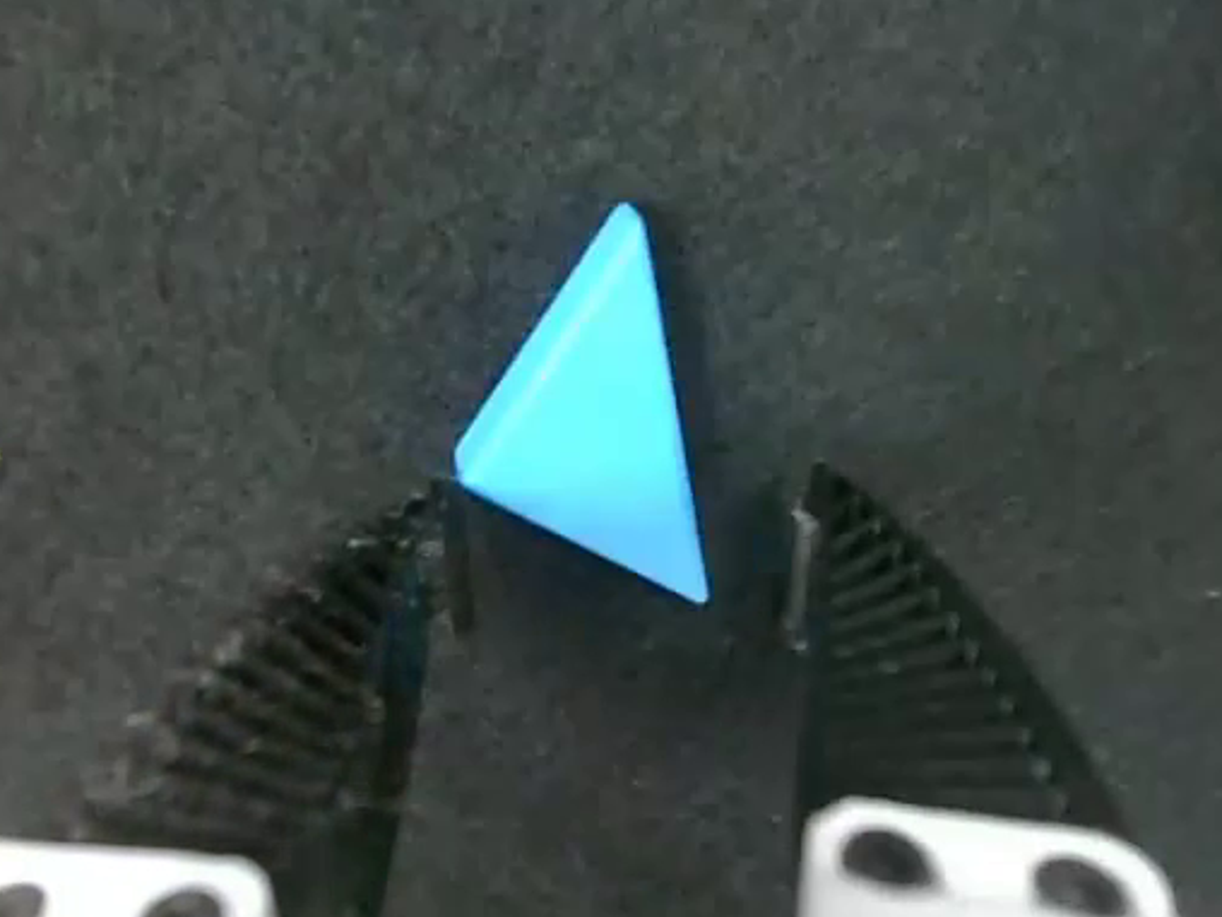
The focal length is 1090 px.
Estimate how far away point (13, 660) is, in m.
0.135
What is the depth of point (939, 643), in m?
0.100
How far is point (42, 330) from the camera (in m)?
0.120
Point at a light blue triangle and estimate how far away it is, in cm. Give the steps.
Location: (592, 417)
Opposite edges: (460, 438), (674, 401)
Apparent size = √((674 − 460)² + (438 − 401)²) = 217 px
Physical size ≈ 2.5 cm
Depth = focal length × physical size / apparent size = 1090 × 2.5 / 217 = 12.6 cm
